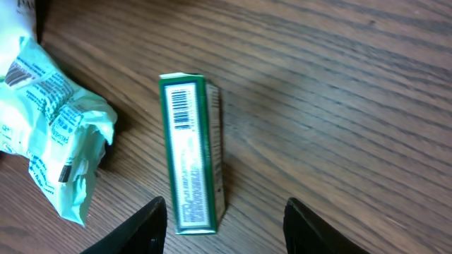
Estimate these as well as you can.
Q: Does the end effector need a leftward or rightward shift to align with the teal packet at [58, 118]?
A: Left
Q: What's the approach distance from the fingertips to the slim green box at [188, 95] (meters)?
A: 0.055 m
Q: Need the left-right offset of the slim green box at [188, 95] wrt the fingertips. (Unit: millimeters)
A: Left: 20 mm
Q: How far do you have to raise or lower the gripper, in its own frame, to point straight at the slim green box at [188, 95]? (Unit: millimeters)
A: Up: 32 mm
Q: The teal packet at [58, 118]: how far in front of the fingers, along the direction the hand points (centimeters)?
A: 5.2 cm
